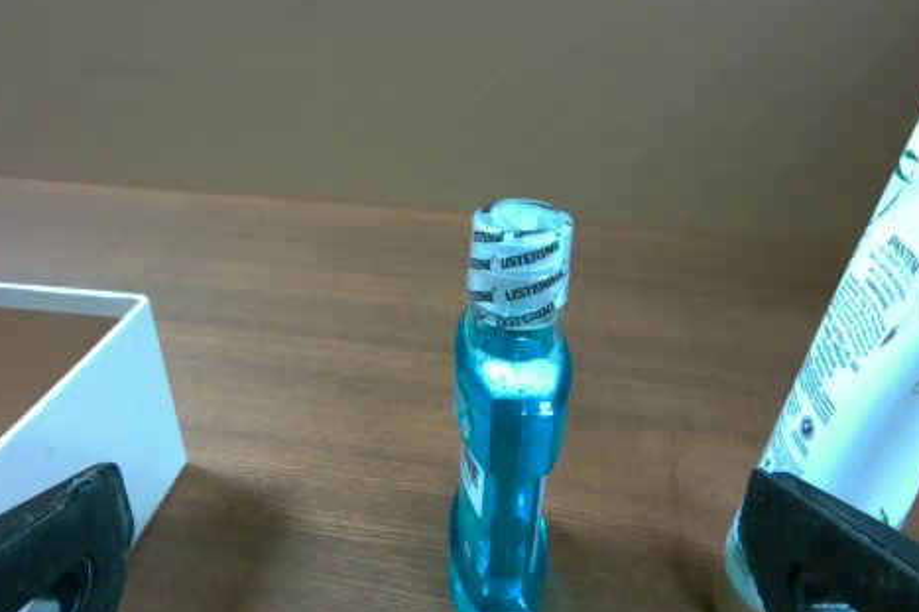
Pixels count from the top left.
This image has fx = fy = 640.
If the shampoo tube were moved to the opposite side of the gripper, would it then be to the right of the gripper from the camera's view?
no
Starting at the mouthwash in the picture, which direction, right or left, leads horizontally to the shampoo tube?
right
